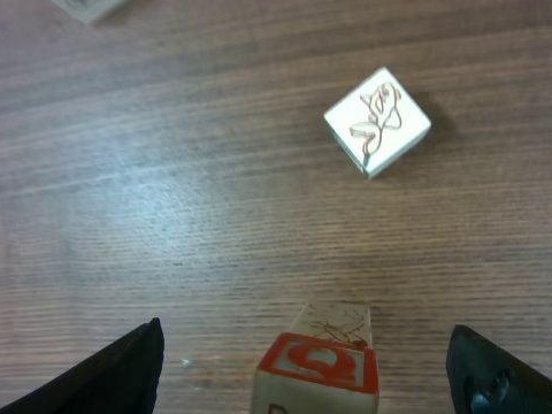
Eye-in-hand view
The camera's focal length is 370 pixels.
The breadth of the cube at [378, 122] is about 31 millimetres.
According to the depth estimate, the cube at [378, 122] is 145 millimetres from the camera.
